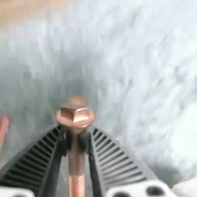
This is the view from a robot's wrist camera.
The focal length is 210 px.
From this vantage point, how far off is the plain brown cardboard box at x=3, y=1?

approx. 20.4 cm

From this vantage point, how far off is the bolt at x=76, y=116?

approx. 11.8 cm

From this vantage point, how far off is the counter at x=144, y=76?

approx. 24.9 cm

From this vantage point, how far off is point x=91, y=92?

approx. 24.1 cm

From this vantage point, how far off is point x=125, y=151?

approx. 10.3 cm

